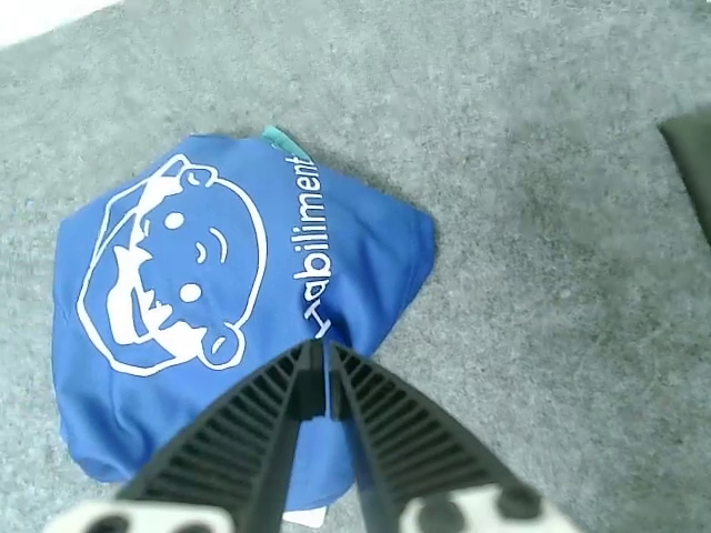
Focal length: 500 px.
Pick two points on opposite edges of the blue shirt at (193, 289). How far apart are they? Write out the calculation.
Actual span ~ 22.6 cm
Edges: (53, 362), (381, 193)
Span in pixels = sqrt((381 - 53)**2 + (362 - 193)**2) = 369 px
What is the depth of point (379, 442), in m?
0.094
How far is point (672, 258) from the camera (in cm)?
28.5
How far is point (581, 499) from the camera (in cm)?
27.5
